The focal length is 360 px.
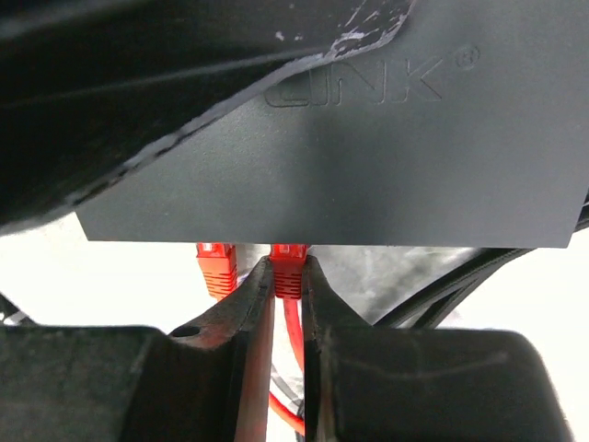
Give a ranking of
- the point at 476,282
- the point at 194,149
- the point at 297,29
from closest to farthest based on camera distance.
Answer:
1. the point at 297,29
2. the point at 194,149
3. the point at 476,282

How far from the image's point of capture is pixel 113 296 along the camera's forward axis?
0.180m

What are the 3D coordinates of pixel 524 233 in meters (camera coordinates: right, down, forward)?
(0.065, 0.004, 0.105)

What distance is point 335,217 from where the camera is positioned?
112 millimetres

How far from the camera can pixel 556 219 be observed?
10.1cm

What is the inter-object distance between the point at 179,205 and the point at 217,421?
7.3 cm

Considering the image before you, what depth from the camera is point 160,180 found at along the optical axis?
114mm

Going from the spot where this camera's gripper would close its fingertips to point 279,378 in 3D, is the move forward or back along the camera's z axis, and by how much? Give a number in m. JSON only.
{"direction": "forward", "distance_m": 0.041}

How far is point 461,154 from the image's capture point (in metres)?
0.096

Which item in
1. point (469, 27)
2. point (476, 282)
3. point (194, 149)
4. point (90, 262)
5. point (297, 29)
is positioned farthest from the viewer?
point (90, 262)

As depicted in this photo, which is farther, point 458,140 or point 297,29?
point 458,140

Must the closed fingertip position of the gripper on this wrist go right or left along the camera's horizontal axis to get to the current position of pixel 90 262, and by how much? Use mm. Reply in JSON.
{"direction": "left", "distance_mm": 95}

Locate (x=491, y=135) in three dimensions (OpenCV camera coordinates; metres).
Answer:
(0.049, -0.021, 0.093)

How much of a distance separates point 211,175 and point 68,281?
12.2 centimetres

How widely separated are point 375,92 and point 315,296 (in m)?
0.056

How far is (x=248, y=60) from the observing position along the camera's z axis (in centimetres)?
5.8

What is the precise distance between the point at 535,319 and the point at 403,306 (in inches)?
2.24

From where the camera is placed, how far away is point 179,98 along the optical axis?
0.172 feet

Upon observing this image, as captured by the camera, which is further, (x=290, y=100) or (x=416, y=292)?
(x=416, y=292)

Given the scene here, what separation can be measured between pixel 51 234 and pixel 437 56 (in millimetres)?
175

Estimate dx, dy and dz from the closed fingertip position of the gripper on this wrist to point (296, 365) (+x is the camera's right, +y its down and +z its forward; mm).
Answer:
(3, 56, 34)

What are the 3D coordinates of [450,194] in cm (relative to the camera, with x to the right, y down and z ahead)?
(4.2, -0.7, 10.2)

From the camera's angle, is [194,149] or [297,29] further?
[194,149]

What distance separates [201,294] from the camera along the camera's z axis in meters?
0.170

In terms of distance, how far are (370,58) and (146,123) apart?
63mm

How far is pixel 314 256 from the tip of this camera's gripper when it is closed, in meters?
0.011

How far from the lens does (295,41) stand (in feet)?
0.201
